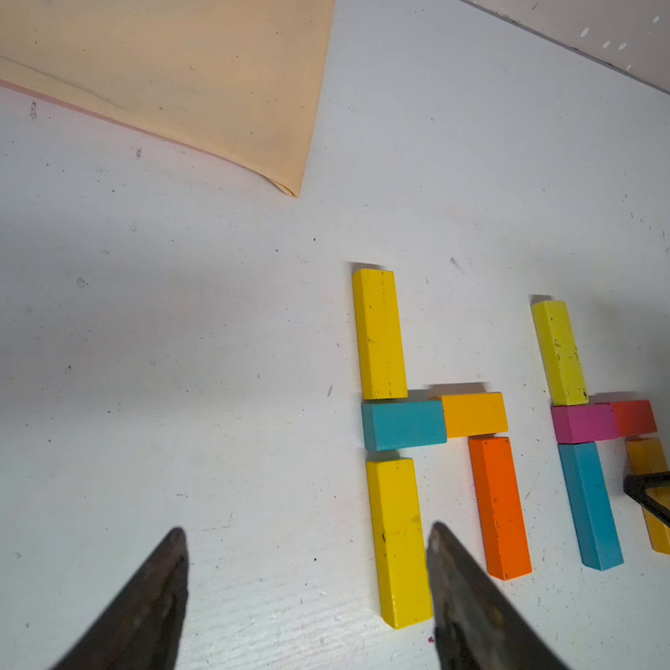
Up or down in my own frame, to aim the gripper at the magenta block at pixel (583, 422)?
down

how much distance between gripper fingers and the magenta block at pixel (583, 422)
0.334 metres

